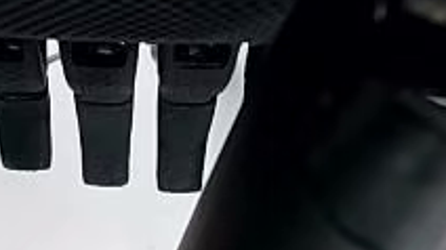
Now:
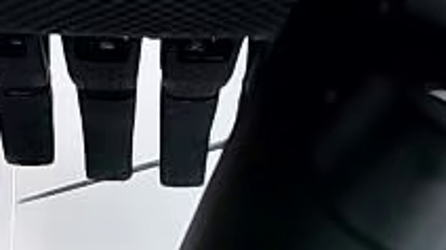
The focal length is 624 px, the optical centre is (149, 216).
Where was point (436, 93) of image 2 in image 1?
on the gripper
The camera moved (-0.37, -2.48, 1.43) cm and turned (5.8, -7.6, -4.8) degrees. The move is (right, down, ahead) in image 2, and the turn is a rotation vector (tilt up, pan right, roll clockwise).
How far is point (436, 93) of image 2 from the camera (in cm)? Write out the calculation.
In image 1: it moves with the camera, so can't triangulate
Estimated depth ≈ 4.1 cm
